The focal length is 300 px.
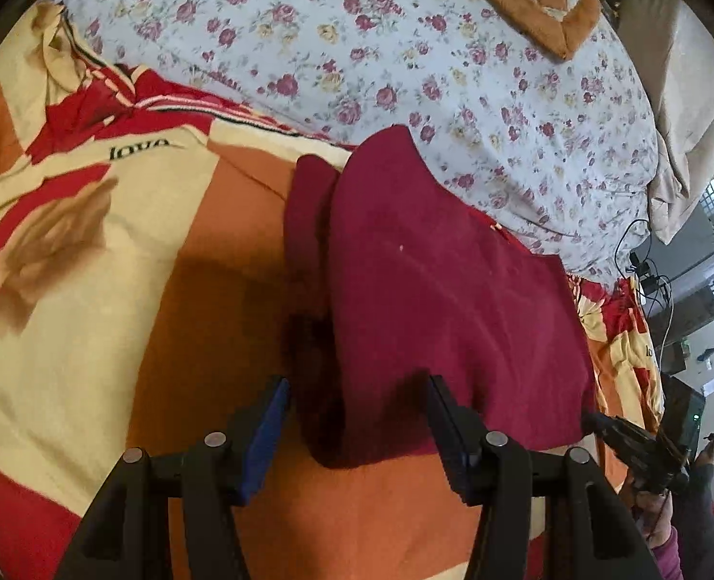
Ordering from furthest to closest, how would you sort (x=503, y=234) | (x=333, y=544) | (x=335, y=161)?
(x=503, y=234) > (x=335, y=161) > (x=333, y=544)

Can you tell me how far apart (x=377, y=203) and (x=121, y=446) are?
0.200 m

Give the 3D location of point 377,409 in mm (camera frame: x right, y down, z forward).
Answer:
(9, 52, 122)

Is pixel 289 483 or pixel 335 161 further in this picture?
pixel 335 161

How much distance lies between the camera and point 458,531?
130 millimetres

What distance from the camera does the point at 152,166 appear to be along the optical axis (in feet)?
0.519

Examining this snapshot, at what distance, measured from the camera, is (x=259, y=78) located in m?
0.241

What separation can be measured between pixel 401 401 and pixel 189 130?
10.24 inches

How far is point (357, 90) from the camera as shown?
0.271 m

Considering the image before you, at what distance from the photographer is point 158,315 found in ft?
0.392

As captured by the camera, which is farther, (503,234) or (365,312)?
(503,234)

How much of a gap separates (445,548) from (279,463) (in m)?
0.118

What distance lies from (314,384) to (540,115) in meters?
0.506

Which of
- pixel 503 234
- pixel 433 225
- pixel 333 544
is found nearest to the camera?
pixel 333 544

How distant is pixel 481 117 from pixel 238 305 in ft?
1.212

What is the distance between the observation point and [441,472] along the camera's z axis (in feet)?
0.481

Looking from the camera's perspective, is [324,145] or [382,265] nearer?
[382,265]

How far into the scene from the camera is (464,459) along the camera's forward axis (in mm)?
69

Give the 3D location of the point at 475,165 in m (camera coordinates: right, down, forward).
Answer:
(0.156, -0.167, 0.348)

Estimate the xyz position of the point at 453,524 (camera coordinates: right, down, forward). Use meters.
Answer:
(0.059, 0.142, 0.131)

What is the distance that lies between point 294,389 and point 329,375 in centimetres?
1.8

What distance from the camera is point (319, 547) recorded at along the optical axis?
0.319 ft

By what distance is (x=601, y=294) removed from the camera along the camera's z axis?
476 mm
